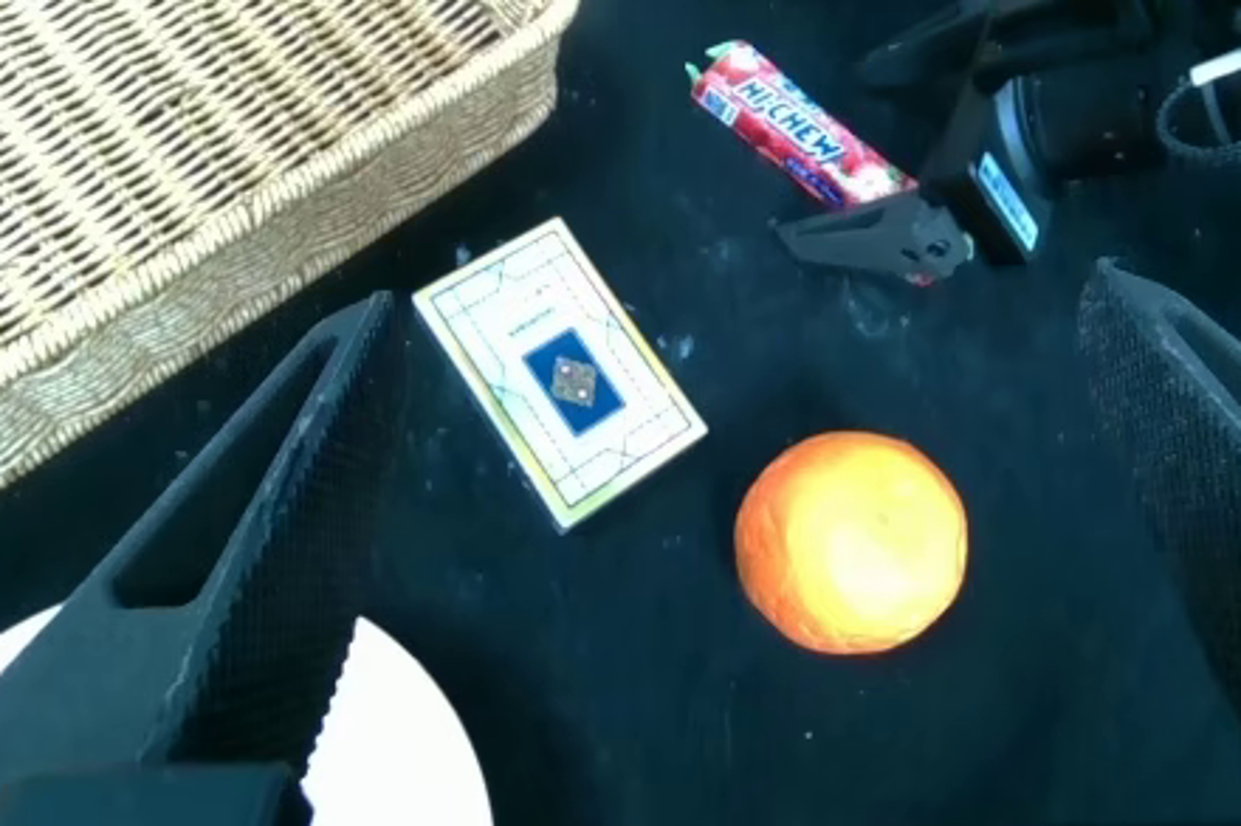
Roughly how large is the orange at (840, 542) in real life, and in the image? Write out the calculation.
Actual span ≈ 7.0 cm
Opposite edges: (737, 542), (966, 542)
Span in pixels = 966 - 737 = 229 px
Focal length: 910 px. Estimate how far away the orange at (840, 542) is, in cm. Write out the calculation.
Depth = focal length · actual span / span in pixels = 910 · 7.0 / 229 = 27.8 cm
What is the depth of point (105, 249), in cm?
30.2
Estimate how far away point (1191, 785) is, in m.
0.330
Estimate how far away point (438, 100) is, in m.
0.281
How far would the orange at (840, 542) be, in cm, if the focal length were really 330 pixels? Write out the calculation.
Depth = focal length · actual span / span in pixels = 330 · 7.0 / 229 = 10.1 cm
